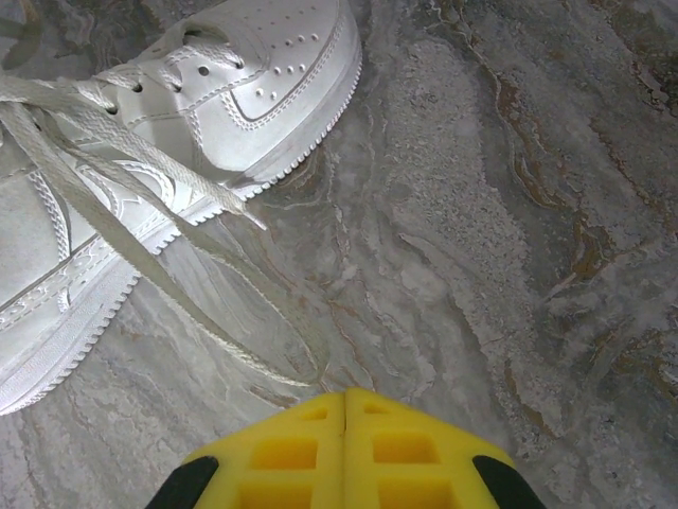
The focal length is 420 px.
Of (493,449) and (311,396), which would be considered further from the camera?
(311,396)

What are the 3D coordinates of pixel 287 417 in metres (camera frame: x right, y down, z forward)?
(-0.010, 0.031, 0.078)

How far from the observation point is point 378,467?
0.062 metres

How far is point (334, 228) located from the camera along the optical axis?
22.0cm

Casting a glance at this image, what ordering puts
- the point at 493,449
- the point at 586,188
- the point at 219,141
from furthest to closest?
the point at 586,188
the point at 219,141
the point at 493,449

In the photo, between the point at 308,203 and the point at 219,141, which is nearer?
the point at 219,141

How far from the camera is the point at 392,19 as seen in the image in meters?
0.256

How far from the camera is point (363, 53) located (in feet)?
0.817

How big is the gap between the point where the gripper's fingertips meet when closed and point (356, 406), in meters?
0.012

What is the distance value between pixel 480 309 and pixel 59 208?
184 mm

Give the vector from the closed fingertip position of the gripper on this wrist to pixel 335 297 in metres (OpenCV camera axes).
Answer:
(-0.004, -0.014, 0.117)

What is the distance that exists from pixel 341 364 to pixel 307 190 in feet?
0.308

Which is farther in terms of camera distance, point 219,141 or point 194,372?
point 194,372

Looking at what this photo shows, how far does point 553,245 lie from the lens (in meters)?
0.213

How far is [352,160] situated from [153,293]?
0.420ft

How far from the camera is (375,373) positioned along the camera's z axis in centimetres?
19.9

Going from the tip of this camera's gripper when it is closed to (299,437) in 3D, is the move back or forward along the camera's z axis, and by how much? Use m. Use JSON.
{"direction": "back", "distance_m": 0.022}

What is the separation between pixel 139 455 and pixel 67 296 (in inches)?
3.30

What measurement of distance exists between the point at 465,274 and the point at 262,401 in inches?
4.67

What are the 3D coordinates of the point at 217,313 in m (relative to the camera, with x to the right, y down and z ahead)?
(-0.062, 0.030, 0.210)

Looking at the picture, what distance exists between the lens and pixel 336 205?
8.81 inches

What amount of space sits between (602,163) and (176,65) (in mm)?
218

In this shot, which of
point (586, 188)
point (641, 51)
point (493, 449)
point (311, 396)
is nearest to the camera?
point (493, 449)

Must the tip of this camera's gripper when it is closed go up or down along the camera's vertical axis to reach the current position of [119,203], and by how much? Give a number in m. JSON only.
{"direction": "up", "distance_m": 0.055}

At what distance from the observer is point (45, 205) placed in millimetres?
138

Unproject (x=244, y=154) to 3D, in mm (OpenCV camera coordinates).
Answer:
(-44, -46, 188)

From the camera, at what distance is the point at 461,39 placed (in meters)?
0.249
